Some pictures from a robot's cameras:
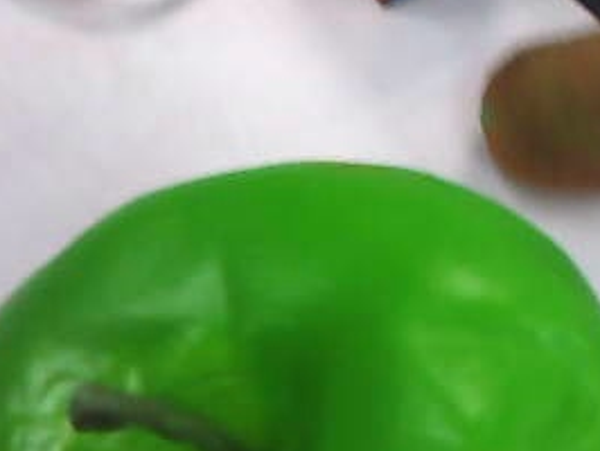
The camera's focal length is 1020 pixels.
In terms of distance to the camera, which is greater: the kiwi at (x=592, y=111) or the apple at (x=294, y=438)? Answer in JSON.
{"answer": "kiwi"}

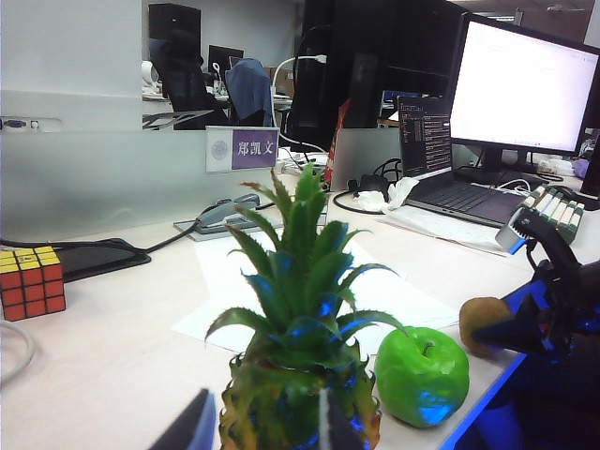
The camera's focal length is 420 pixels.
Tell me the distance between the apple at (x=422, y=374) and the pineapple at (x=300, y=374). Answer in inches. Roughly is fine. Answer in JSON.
{"answer_in": 6}

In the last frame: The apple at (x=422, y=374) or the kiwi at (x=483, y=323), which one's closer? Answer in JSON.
{"answer": "apple"}

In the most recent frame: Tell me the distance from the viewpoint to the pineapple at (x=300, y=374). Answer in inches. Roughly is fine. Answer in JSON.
{"answer_in": 9}

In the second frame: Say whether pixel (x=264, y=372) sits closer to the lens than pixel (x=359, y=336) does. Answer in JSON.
{"answer": true}

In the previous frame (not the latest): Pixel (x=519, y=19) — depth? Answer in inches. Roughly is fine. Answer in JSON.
{"answer_in": 14}

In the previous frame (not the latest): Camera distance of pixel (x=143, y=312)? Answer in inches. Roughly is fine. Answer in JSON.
{"answer_in": 4}

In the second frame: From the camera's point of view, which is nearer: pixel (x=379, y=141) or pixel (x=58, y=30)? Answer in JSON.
{"answer": "pixel (x=58, y=30)"}

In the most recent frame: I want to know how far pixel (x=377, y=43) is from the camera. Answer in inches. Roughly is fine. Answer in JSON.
{"answer_in": 47}

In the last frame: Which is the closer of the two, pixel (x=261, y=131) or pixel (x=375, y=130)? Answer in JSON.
{"answer": "pixel (x=261, y=131)"}

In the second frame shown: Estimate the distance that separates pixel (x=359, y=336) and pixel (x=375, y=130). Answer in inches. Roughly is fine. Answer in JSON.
{"answer_in": 32}

